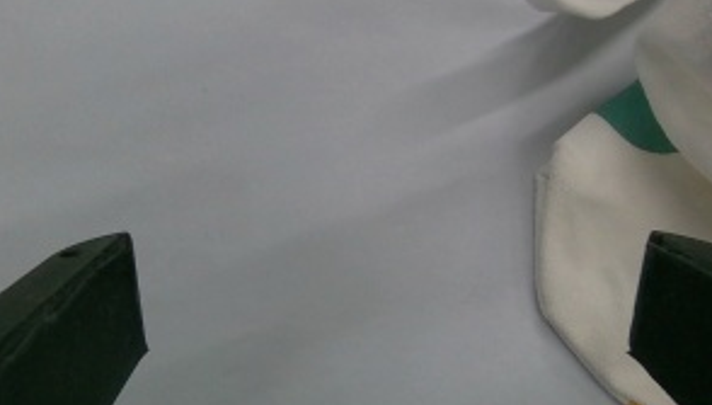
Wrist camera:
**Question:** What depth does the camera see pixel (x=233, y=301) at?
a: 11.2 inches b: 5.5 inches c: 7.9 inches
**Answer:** b

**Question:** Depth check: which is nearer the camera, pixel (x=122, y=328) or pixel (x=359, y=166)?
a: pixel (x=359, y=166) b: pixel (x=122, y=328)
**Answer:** b

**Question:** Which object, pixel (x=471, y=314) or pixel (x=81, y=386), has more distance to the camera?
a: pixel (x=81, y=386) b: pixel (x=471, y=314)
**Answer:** b

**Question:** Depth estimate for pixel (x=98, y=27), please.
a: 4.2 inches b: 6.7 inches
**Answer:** b

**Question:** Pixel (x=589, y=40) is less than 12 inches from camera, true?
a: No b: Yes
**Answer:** b

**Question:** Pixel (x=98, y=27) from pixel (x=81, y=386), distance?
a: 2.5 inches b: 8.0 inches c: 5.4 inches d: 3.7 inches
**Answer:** c

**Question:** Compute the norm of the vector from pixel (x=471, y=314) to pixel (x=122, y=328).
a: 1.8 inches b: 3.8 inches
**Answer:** b

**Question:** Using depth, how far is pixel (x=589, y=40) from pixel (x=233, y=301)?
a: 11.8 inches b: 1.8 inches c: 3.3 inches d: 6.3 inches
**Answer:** d

